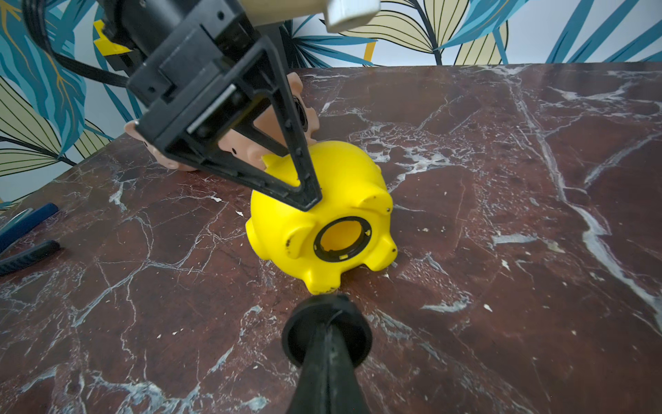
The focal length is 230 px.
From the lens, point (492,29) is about 40.2 centimeters away.
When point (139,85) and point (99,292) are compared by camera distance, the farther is point (99,292).
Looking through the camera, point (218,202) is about 31.7 centimeters away.
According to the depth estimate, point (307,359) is 7.5 centimeters from the camera.
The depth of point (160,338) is 21.1 centimeters.
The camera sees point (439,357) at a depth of 16.2 centimeters.
